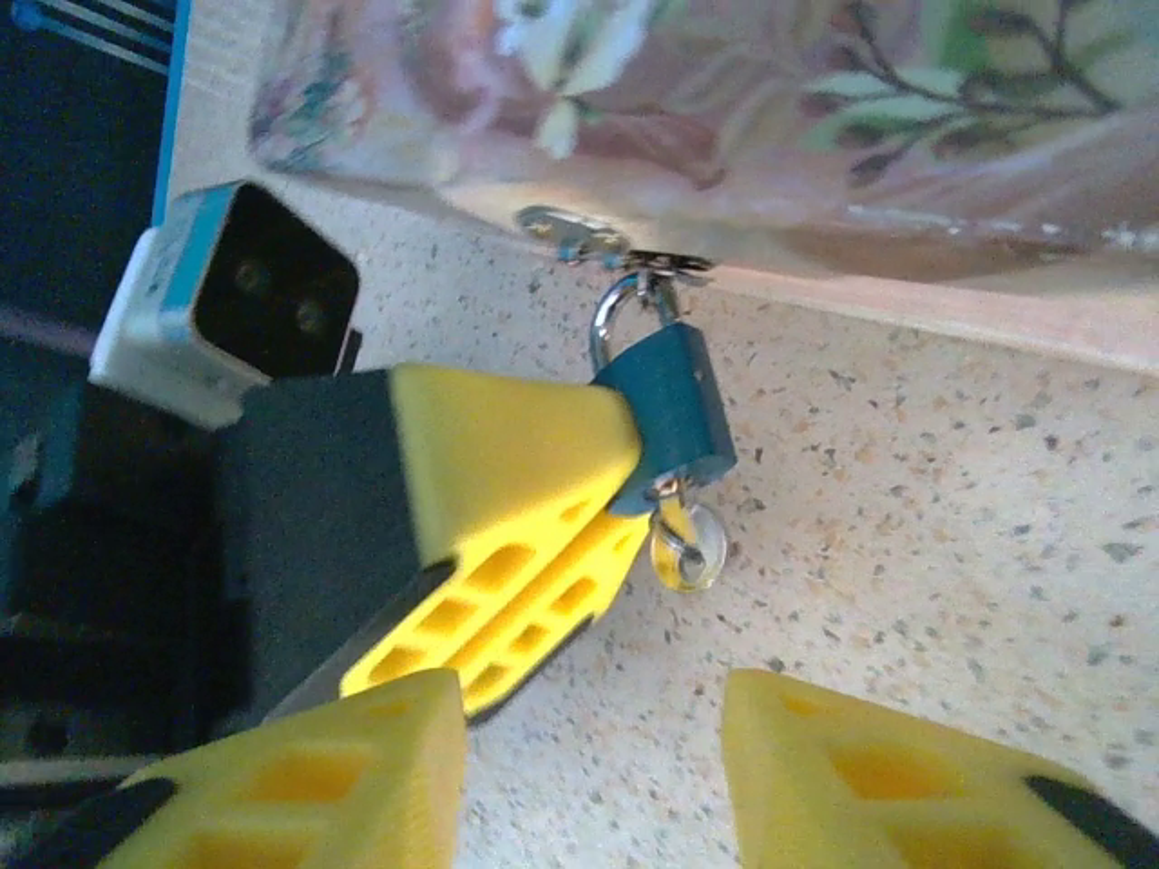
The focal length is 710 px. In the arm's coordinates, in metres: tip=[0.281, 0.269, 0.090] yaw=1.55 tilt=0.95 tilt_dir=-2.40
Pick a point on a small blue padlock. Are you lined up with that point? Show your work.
Small blue padlock: at (665, 413)
Going straight down, the gripper lands at: (852, 648)
Offset right in the image ≈ -0.001 m
Offset up in the image ≈ 0.042 m
Image right, in the arm's axes = (cos(yaw), sin(yaw)) = (cos(1.55), sin(1.55)) = (0.021, 1.000)
Image up, in the arm's axes = (-sin(yaw), cos(yaw)) = (-1.000, 0.021)
Move = offset right × image right + offset up × image up = -0.001 × (0.021, 1.000) + 0.042 × (-1.000, 0.021) = (-0.042, 0.000) m
Target = tip + move = (0.281, 0.269) + (-0.042, 0.000) = (0.239, 0.269) m
Length of the move = √((-0.042)² + 0.000²) = 0.042 m
Lined up (within 0.02 m)? 0.042 ≥ 0.02, so no
